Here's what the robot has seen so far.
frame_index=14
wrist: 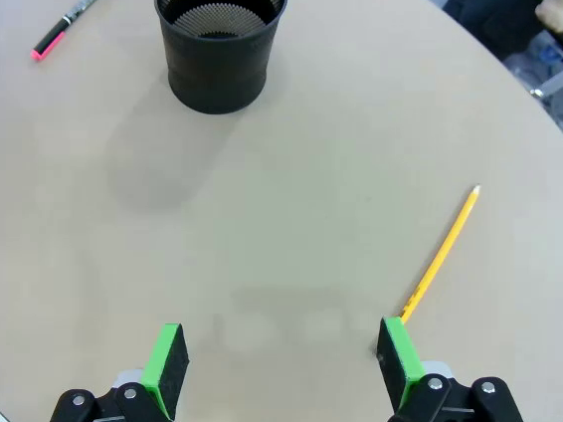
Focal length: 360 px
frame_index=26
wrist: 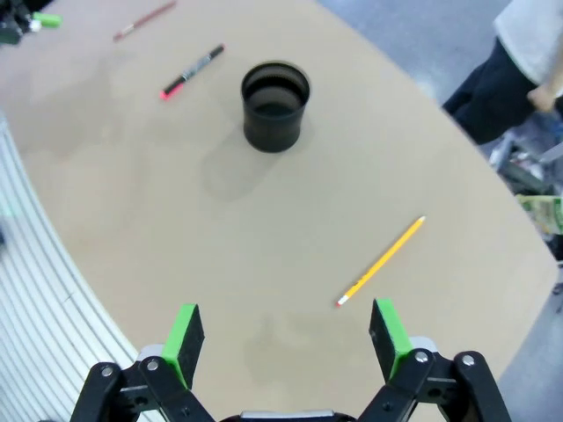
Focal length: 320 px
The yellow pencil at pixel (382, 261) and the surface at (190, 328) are 337 mm apart.
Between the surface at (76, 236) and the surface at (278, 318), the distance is 311 mm.
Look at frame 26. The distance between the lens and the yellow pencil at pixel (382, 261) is 412 mm.
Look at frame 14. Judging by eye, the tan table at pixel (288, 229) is 270 mm from the camera.
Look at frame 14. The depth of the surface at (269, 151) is 280 mm.
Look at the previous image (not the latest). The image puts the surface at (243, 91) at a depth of 258 mm.
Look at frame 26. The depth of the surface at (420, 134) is 461 mm.
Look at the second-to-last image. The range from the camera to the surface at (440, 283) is 283 mm.
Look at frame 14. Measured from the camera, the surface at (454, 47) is 339 mm away.
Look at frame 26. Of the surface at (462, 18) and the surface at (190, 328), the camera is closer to the surface at (190, 328).
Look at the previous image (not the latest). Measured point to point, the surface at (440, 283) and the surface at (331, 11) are 273 mm apart.
